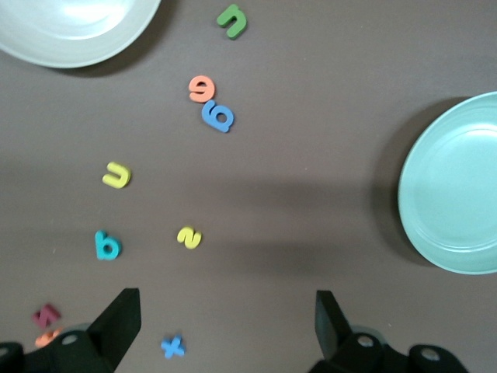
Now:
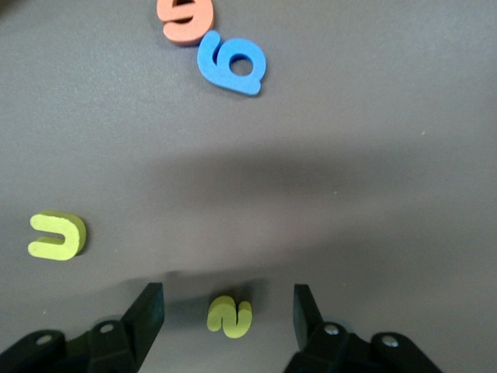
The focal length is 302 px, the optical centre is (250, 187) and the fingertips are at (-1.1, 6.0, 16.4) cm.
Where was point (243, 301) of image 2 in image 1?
[198, 230]
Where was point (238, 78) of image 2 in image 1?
[219, 123]
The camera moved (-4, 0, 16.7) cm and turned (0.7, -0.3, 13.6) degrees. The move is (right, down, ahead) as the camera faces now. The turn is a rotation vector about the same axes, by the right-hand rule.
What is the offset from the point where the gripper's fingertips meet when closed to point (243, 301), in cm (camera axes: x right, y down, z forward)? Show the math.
Match in image 1: (198, 230)
Lens distortion: small
Corrected for the turn = (198, 230) rotated by (-0.7, 0.3, -13.6) degrees = (212, 245)
Shift in y = 245 - 301 = -56 px
Pixels from centre = 245 - 187 = 58 px
Depth = (focal length × move down - pixels from centre × move ahead) / shift = (302 × 0 - 58 × 16.7) / (-56) = (0 - 968.6) / (-56) = -968.6 / (-56) = 17.3 cm
Right of the camera = (x - centre x) × depth / focal length = (243 - 250) × 17.3 / 302 = -0.4 cm
Down from the camera = (y - centre y) × depth / focal length = (301 - 187) × 17.3 / 302 = 6.5 cm
Offset = (right, down, depth) - fingertips = (-0.4, 6.5, 17.3) - (-1.1, 6.0, 16.4) = (0.7, 0.5, 0.9) cm
Would closing now pinch that exact spot? maybe
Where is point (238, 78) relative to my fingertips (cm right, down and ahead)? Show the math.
Match in image 1: (219, 123)
Lens distortion: small
Corrected for the turn = (219, 123) rotated by (-0.7, 0.3, -13.6) degrees = (207, 136)
Shift in y = 136 - 78 = 58 px
Pixels from centre = 136 - 187 = -51 px
Depth = (focal length × move down - pixels from centre × move ahead) / shift = (302 × 0 - (-51) × 16.7) / 58 = (0 - (-851.7)) / 58 = 851.7 / 58 = 14.7 cm
Right of the camera = (x - centre x) × depth / focal length = (238 - 250) × 14.7 / 302 = -0.6 cm
Down from the camera = (y - centre y) × depth / focal length = (78 - 187) × 14.7 / 302 = -5.3 cm
Offset = (right, down, depth) - fingertips = (-0.6, -5.3, 14.7) - (-1.1, 6.0, 16.4) = (0.5, -11.3, -1.7) cm
Would closing now pinch that exact spot? no
